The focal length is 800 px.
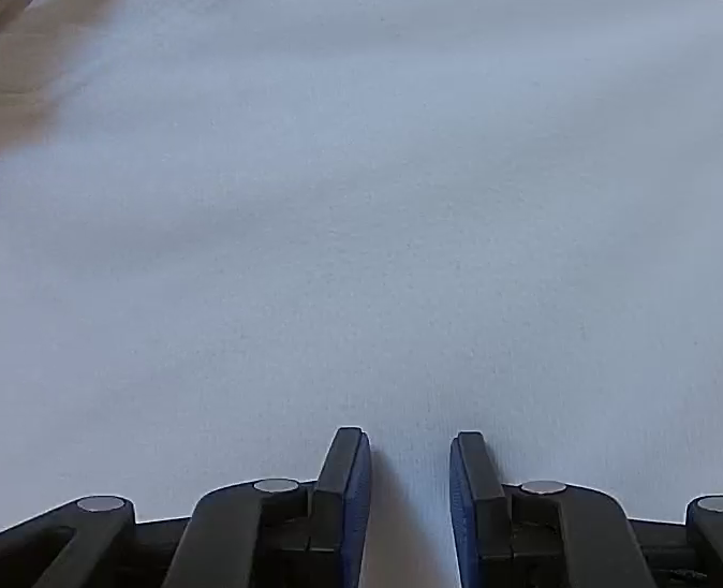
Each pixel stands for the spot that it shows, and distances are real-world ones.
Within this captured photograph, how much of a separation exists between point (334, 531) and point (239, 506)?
1.2cm

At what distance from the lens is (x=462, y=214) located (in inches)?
7.26

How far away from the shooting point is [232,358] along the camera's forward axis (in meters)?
0.192

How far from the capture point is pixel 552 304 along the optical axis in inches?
6.56

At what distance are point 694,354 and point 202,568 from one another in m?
0.108

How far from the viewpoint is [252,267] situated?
20.1cm

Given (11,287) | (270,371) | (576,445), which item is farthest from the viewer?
(11,287)

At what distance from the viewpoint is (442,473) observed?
148 millimetres

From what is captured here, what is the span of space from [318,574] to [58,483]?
128mm

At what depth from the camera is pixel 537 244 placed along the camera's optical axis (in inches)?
6.83

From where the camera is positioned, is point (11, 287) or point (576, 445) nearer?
point (576, 445)

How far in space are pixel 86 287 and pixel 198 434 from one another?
0.064m

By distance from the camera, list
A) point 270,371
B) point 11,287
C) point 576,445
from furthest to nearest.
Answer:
point 11,287 → point 270,371 → point 576,445

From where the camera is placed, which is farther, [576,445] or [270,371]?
[270,371]

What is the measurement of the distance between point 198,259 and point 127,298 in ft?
0.079

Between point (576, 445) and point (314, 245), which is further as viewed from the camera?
point (314, 245)

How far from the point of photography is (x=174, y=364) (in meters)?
0.198

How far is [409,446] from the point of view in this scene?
162 mm

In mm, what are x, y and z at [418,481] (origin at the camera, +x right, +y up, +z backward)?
(10, -35, -148)

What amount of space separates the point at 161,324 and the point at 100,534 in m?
0.124

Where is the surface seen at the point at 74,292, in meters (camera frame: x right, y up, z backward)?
(-0.083, 0.000, -0.223)

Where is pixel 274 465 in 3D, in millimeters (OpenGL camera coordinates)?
(-19, -37, -172)

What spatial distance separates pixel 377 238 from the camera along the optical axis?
0.625ft
